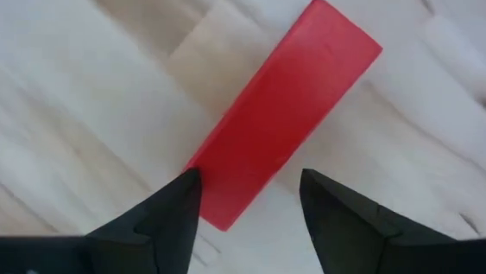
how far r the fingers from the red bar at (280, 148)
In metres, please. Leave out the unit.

0.020

